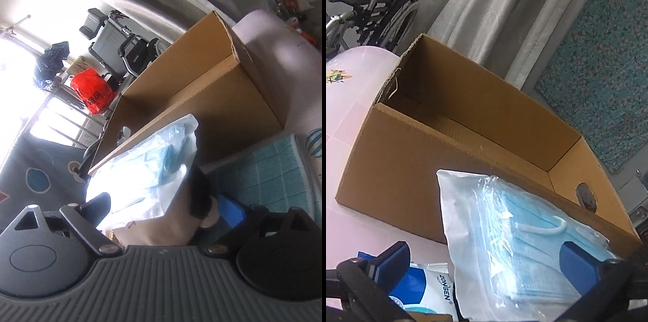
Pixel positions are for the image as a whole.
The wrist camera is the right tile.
camera depth of the cardboard box at (483,135): 54 centimetres
lens-to-pixel (400,29) distance: 109 centimetres
pixel (473,128) distance to camera: 53 centimetres
pixel (430,93) distance to camera: 48 centimetres
closest to lens, pixel (383,319) or pixel (427,11): Pixel (383,319)
